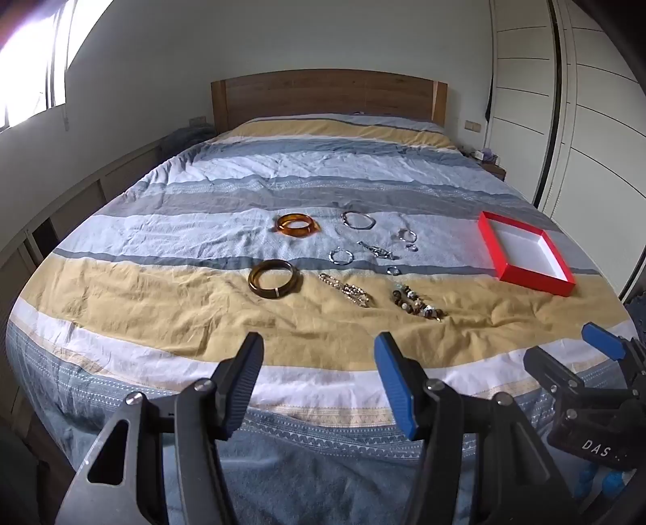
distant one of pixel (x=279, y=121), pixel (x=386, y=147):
pixel (x=279, y=121)
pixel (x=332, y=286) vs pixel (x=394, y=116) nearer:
pixel (x=332, y=286)
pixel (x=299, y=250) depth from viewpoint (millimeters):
418
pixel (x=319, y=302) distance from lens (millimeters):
326
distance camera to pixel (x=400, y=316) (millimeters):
306
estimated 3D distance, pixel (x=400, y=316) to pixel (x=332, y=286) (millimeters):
105
